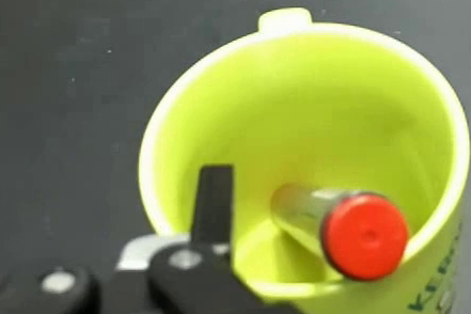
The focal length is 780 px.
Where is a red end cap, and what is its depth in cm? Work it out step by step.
Position in the image: (362, 233)
Edges: (323, 222), (404, 249)
Apparent span = √((404 − 323)² + (249 − 222)²) = 85 px
Physical span ≈ 1.9 cm
Distance from the camera = focal length × physical span ÷ apparent span = 780 × 1.9 ÷ 85 = 17.4 cm
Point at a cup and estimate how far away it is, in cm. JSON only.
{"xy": [315, 105], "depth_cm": 24.8}
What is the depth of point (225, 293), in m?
0.11
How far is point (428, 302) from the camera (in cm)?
20.1
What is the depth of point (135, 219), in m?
0.31
